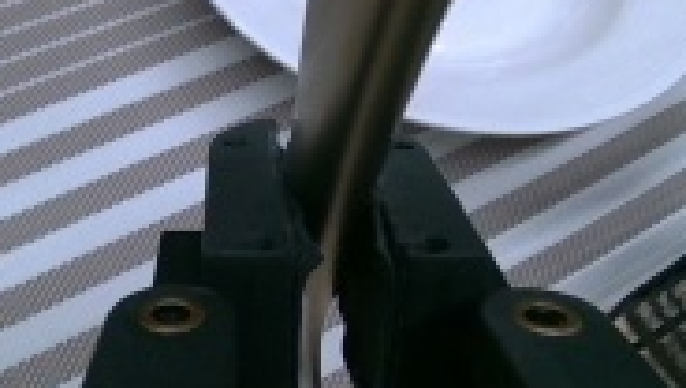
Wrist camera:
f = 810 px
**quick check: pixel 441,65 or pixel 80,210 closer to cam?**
Pixel 80,210

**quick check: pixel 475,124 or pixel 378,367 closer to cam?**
Pixel 378,367

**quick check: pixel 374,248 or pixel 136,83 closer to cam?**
Pixel 374,248

